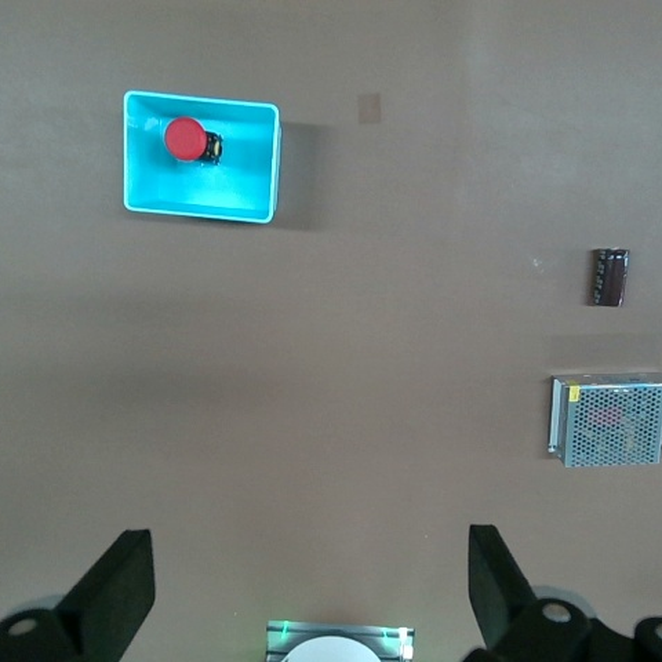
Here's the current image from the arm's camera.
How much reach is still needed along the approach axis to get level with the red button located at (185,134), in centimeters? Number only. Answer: 35.5
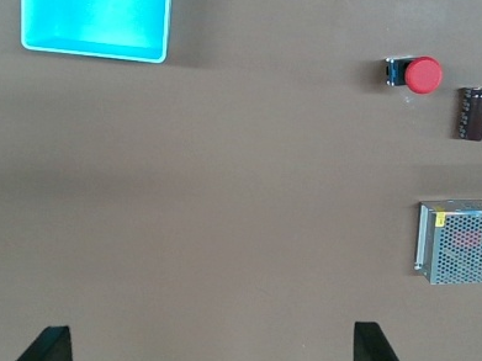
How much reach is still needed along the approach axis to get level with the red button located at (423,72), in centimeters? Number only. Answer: 34.9
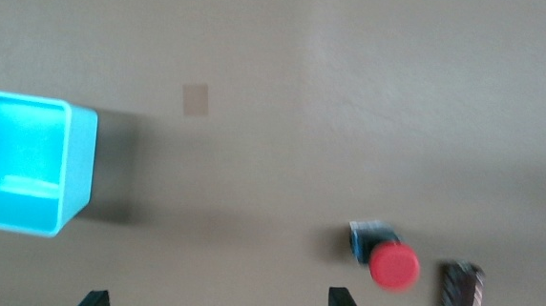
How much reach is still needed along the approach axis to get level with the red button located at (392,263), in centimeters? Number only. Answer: 13.2
